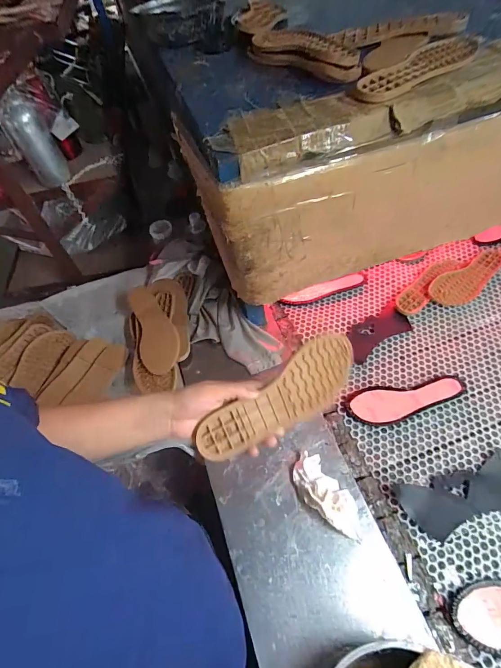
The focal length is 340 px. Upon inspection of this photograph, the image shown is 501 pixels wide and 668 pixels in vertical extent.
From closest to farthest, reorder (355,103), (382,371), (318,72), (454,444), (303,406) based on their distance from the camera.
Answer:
1. (303,406)
2. (355,103)
3. (318,72)
4. (454,444)
5. (382,371)

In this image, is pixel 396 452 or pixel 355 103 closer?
pixel 355 103

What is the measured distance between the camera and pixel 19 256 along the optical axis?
1.19m

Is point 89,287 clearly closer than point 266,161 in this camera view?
No

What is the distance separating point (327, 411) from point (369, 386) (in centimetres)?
10.5

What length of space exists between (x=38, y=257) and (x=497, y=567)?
56.59 inches

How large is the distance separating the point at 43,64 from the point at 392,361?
150.5 centimetres

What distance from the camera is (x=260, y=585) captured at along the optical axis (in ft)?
1.70

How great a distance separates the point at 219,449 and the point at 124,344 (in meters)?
0.46

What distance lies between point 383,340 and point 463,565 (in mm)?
418

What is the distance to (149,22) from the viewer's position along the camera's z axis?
0.74 metres

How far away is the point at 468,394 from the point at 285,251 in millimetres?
460

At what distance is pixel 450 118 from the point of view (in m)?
0.51

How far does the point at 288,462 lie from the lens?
621 millimetres

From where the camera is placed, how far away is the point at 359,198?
57.4 cm

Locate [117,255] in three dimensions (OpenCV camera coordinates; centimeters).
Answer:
(-49.4, -29.4, 127.9)

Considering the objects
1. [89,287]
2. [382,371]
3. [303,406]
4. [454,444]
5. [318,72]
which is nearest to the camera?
[303,406]

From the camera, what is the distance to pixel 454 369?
71.8 centimetres

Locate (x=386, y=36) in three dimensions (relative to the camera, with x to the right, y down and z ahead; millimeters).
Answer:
(248, -542, 627)

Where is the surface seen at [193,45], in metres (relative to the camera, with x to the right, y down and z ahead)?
(-0.121, -0.615, 0.732)

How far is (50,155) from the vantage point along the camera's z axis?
0.86 meters

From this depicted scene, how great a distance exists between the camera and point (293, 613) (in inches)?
19.53

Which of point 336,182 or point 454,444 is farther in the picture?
point 454,444
